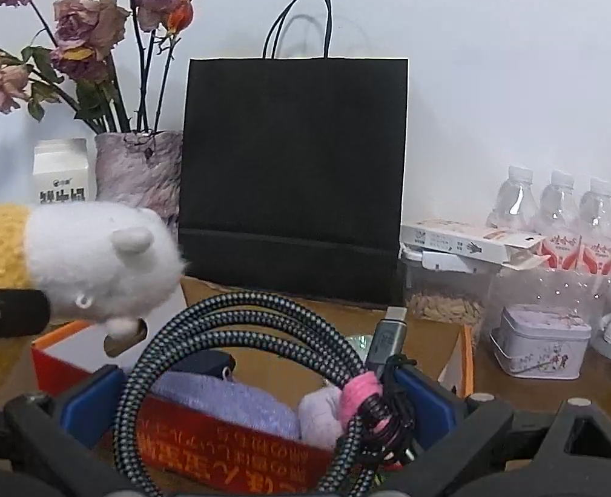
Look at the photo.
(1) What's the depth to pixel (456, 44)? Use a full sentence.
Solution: The estimated depth of pixel (456, 44) from the camera is 52.5 cm.
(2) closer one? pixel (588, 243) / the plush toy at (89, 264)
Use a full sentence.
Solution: The nearer to the camera, of pixel (588, 243) and the plush toy at (89, 264), is the plush toy at (89, 264).
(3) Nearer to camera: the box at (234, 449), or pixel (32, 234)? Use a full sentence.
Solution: In the depth comparison of the box at (234, 449) and pixel (32, 234), the closer one is pixel (32, 234).
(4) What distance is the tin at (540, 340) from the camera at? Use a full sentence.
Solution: Measured from the camera, the tin at (540, 340) is 44.8 cm away.
